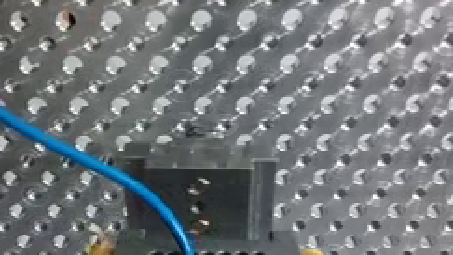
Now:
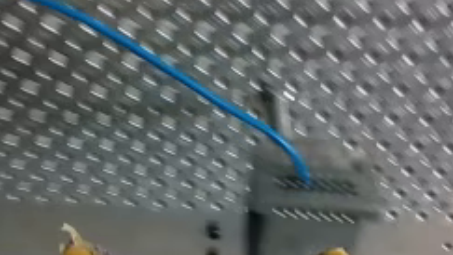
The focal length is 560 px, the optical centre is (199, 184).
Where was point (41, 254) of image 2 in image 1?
out of view
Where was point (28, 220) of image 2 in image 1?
out of view
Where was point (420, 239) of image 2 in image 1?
out of view
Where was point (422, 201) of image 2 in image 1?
out of view
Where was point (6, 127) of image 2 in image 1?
out of view
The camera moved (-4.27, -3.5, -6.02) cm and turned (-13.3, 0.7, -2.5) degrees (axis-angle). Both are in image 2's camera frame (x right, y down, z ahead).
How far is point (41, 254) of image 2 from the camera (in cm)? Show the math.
In image 1: out of view, so can't triangulate
Depth ≈ 42.9 cm
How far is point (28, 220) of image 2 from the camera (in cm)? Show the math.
In image 1: out of view, so can't triangulate
Depth ≈ 40.3 cm
